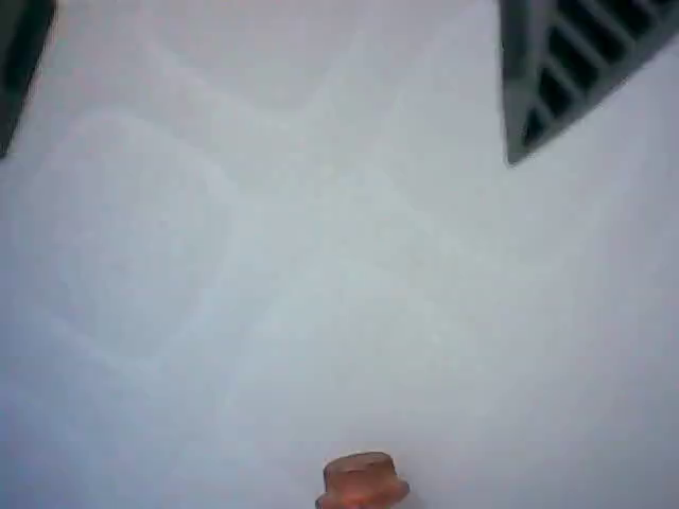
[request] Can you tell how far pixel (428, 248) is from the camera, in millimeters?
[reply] The depth is 242mm.
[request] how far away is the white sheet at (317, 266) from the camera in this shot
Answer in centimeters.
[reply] About 23.7cm from the camera.
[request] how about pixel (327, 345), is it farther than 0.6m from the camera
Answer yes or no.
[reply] No
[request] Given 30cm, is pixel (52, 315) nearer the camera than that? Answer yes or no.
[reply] Yes
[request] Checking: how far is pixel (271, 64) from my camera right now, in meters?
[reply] Depth: 0.223m.
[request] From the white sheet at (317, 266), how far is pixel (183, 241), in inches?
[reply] Somewhere around 2.6in.
